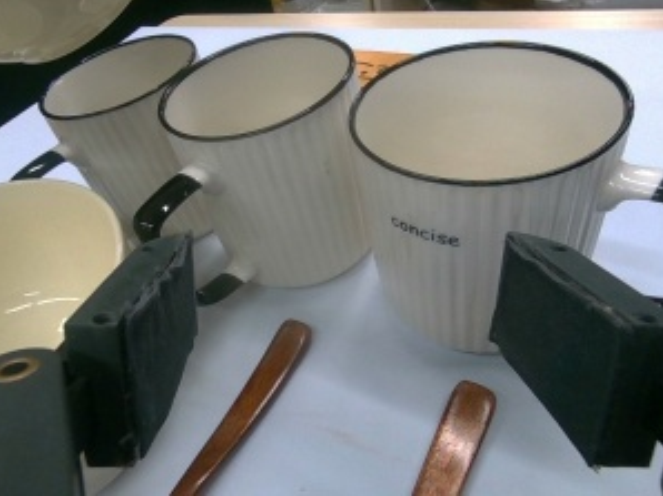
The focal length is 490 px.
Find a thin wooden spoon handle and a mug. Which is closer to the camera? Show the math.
Thin wooden spoon handle: pixel (468, 412), depth ~ 17.8 cm
Mug: pixel (254, 105), depth ~ 25.1 cm
Compare the depths: 17.8 < 25.1
Answer: thin wooden spoon handle
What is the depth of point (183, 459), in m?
0.20
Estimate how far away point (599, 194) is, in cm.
14.4
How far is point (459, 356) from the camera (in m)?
0.20
